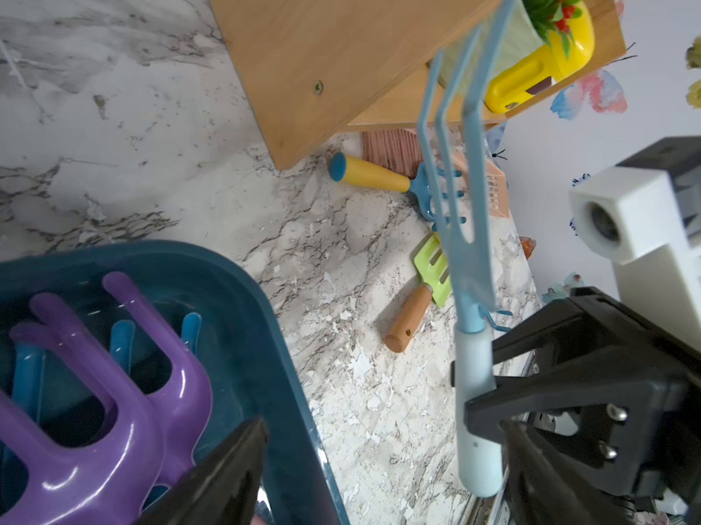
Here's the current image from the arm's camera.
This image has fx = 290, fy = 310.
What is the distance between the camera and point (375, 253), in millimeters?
311 millimeters

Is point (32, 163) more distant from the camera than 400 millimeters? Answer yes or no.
no

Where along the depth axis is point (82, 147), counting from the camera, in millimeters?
185 millimeters

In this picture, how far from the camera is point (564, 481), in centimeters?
6.0 centimeters

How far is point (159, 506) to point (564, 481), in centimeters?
8.9 centimeters

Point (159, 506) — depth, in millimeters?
67 millimeters

